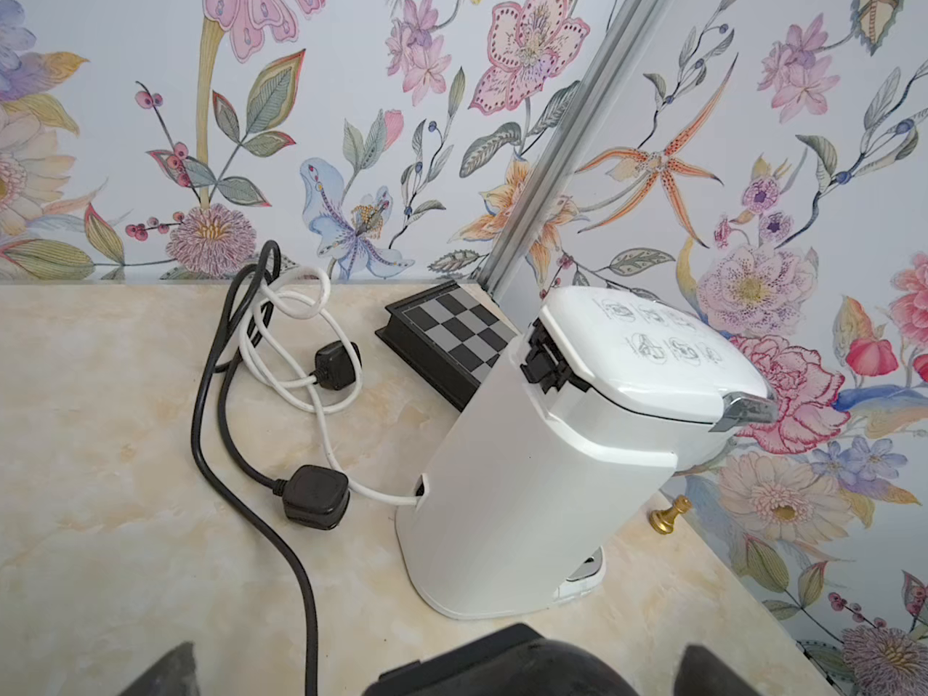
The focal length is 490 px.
so is the black plug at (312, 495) more than 14 centimeters from the fingertips in a straight line or what? Return JSON.

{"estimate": true}

If the robot picked up the black plug, would it need to carry it left or right to reach the white machine at (613, 398)? Return JSON.

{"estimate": "right"}

